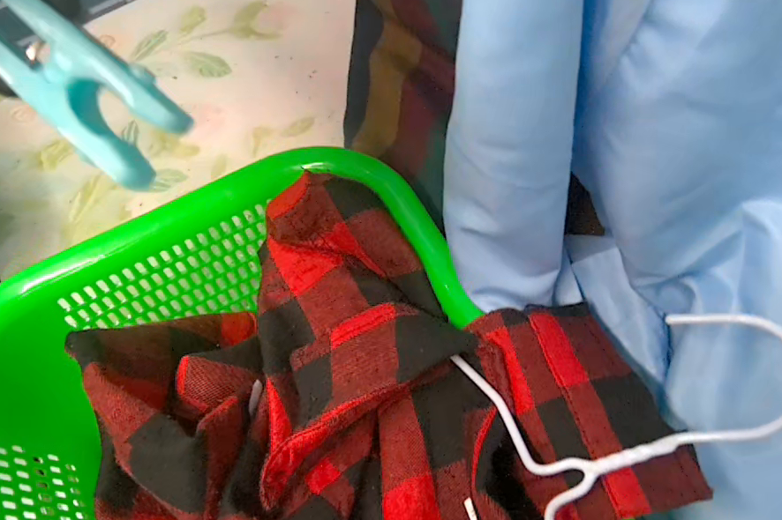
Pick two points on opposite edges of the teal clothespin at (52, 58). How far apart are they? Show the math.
Real size: about 1.7 cm
Edges: (24, 100), (76, 25)
Size in the image = sqrt((76 - 24)^2 + (100 - 25)^2) = 91 px
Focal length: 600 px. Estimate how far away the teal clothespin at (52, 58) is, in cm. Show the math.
Distance from the camera = focal length * real size / size in the image = 600 * 1.7 / 91 = 11.2 cm
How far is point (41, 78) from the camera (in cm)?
11.6
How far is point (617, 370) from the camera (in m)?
0.274
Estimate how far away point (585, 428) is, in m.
0.253
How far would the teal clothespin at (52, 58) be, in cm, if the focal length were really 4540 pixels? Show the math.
Distance from the camera = focal length * real size / size in the image = 4540 * 1.7 / 91 = 84.8 cm
